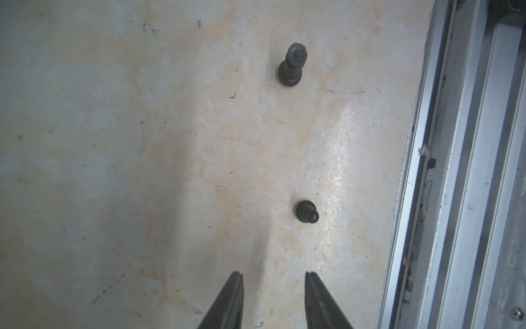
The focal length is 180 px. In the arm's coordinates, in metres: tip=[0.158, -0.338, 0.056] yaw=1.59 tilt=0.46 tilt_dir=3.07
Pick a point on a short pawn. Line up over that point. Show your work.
Short pawn: pixel (306, 212)
Going straight down, the gripper lands at: (265, 242)
Error right in the image ~ 0.027 m
Error up in the image ~ 0.024 m
Image right, in the arm's axes = (cos(yaw), sin(yaw)) = (cos(1.59), sin(1.59)) = (-0.019, 1.000)
Image up, in the arm's axes = (-sin(yaw), cos(yaw)) = (-1.000, -0.019)
Move = error right * image right + error up * image up = 0.027 * (-0.019, 1.000) + 0.024 * (-1.000, -0.019) = (-0.025, 0.027) m
Goal = tip + move = (0.158, -0.338) + (-0.025, 0.027) = (0.133, -0.311) m
Distance to move = sqrt((-0.025)**2 + 0.027**2) = 0.037 m
Lined up already (within 0.02 m)? 0.037 >= 0.02, so no
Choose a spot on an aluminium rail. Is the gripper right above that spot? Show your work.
Aluminium rail: pixel (469, 170)
Going straight down, the gripper lands at: (265, 242)
Error right in the image ~ 0.159 m
Error up in the image ~ 0.049 m
Image right, in the arm's axes = (cos(yaw), sin(yaw)) = (cos(1.59), sin(1.59)) = (-0.019, 1.000)
Image up, in the arm's axes = (-sin(yaw), cos(yaw)) = (-1.000, -0.019)
Move = error right * image right + error up * image up = 0.159 * (-0.019, 1.000) + 0.049 * (-1.000, -0.019) = (-0.052, 0.158) m
Goal = tip + move = (0.158, -0.338) + (-0.052, 0.158) = (0.106, -0.180) m
Distance to move = sqrt((-0.052)**2 + 0.158**2) = 0.166 m
Lined up (within 0.02 m)? 0.166 >= 0.02, so no
